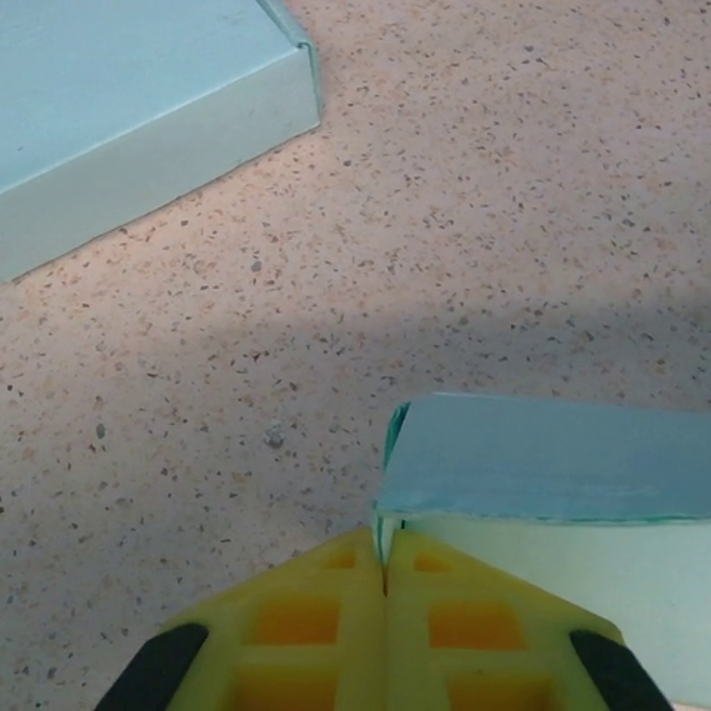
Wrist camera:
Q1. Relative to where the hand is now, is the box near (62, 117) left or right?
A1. left

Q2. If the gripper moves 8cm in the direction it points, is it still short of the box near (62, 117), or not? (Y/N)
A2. Y

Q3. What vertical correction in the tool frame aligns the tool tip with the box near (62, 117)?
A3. 5.5cm up

